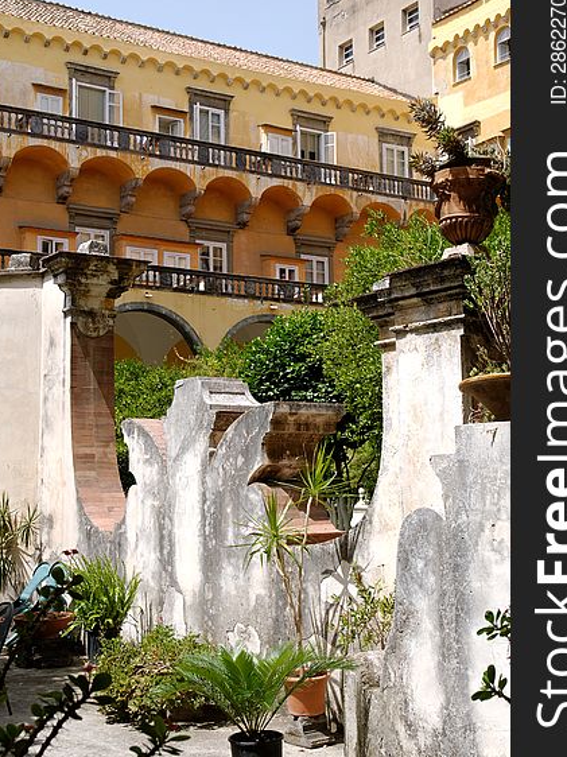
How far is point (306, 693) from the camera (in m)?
6.922
